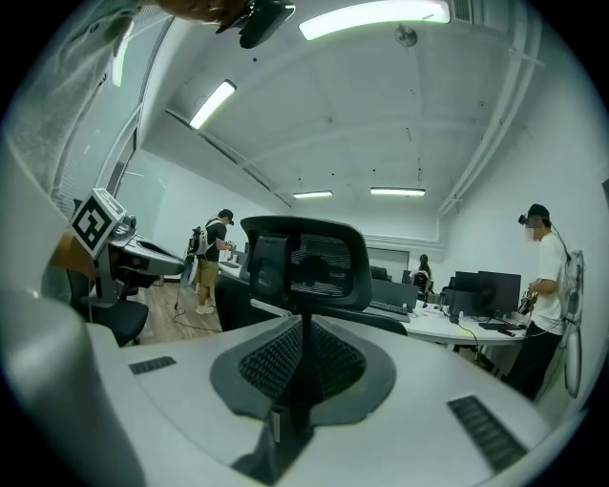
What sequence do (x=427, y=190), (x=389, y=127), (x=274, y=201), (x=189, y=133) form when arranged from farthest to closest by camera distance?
1. (x=274, y=201)
2. (x=427, y=190)
3. (x=189, y=133)
4. (x=389, y=127)

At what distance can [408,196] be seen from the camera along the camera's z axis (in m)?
3.670

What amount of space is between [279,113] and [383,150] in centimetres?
219.6

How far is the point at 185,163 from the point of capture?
2.677 m

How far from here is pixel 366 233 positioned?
14.100 ft

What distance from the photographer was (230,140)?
2.946m

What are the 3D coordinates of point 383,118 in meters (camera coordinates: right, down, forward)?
(1.316, -2.090, 1.783)

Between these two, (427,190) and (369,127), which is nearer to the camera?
(369,127)

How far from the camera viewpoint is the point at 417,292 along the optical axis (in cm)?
119.1

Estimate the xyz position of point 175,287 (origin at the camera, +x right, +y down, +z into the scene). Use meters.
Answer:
(-2.695, 0.925, 2.341)

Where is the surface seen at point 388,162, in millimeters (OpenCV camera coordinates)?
(1906, -1846, 2771)

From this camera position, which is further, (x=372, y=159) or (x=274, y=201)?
(x=274, y=201)

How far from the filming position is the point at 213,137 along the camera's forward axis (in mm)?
2763

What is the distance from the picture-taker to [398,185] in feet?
11.022

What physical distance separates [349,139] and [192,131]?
390.6cm

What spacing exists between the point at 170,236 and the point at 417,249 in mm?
6424

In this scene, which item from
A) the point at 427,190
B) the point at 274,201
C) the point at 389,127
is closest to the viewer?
the point at 389,127

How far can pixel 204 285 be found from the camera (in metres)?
1.846

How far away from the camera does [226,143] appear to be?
10.031 ft

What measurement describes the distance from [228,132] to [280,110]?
1470 mm

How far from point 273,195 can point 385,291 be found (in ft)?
16.036

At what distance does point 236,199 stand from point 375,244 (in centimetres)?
442.1

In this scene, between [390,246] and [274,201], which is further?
[274,201]
